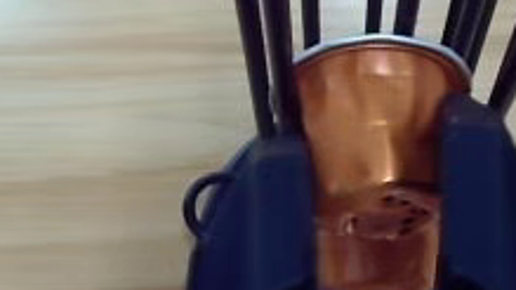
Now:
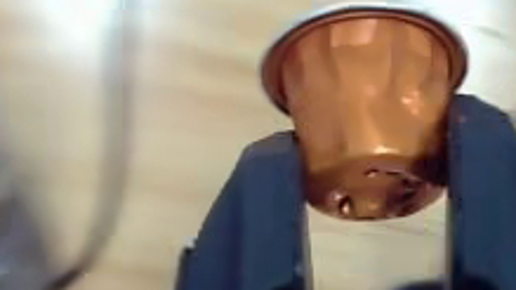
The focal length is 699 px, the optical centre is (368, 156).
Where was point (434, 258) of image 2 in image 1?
hidden
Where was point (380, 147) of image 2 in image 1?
moved
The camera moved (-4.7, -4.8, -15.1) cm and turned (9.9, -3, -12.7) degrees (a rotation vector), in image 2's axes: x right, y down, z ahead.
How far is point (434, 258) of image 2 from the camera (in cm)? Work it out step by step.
In image 1: hidden, so can't triangulate
Depth ≈ 43.0 cm
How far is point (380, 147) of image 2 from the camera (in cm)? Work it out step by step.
In image 1: it moved, so can't triangulate
Depth ≈ 10.6 cm
